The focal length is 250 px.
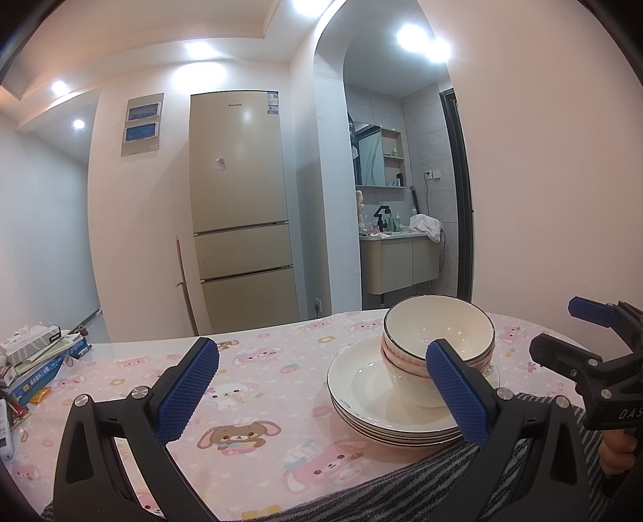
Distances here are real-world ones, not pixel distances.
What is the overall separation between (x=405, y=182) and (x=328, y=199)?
1.174m

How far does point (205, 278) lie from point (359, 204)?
1090mm

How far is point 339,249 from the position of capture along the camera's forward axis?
1571 mm

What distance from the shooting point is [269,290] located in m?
1.338

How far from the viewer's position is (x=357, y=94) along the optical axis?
1953 mm

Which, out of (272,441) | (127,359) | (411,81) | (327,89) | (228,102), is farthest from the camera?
(411,81)

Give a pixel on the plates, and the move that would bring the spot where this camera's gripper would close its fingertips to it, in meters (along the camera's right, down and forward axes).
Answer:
(362, 402), offset (0.047, 0.116, 0.116)

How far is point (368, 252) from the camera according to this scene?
1.720 m

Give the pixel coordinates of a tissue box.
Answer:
[31,344]

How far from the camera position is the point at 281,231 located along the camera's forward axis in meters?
1.326

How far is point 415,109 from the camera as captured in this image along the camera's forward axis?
79.28 inches

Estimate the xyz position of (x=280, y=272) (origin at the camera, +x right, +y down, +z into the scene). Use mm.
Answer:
(-218, 22, 1349)

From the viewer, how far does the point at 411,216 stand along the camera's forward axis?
7.464 feet

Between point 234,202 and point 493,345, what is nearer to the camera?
point 493,345

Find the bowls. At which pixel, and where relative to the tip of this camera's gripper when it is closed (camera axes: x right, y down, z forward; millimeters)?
[438, 333], offset (131, 38, 114)

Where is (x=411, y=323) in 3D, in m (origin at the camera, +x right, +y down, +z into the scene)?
(0.100, 0.060, 0.252)

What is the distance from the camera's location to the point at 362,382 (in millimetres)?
292

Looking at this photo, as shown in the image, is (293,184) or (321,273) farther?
(293,184)

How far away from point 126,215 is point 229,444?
5.889ft

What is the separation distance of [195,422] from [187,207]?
1618mm
